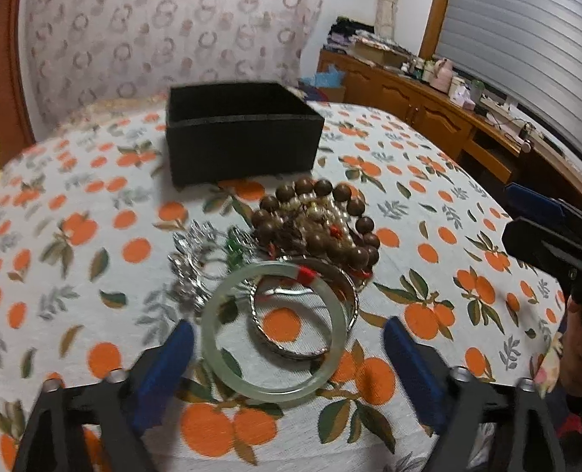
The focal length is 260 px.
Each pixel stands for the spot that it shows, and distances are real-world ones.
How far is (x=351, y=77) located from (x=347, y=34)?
443 mm

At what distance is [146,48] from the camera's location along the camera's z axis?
133.2 centimetres

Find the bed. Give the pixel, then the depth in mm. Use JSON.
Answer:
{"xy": [440, 292], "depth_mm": 170}

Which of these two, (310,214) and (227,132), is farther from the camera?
(227,132)

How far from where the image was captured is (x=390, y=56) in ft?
4.613

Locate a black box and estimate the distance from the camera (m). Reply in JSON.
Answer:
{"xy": [243, 130], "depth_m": 0.188}

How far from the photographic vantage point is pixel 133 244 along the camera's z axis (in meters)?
0.157

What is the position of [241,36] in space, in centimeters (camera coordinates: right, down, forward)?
(-37.5, -155.4, 157.9)

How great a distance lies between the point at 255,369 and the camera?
0.118 meters

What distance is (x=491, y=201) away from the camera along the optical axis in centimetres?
30.1

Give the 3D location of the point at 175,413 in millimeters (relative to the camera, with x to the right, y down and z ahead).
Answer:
(-54, 82, 94)

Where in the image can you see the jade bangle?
[275,332]

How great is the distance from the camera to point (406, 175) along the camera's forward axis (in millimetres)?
285

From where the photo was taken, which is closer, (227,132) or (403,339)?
(403,339)

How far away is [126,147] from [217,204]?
0.156m

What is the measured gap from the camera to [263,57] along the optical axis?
1.777 meters

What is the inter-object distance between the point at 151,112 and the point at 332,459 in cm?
43.3

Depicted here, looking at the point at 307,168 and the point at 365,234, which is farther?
the point at 307,168

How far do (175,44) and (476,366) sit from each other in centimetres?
221.4

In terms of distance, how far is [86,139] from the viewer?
0.254 m
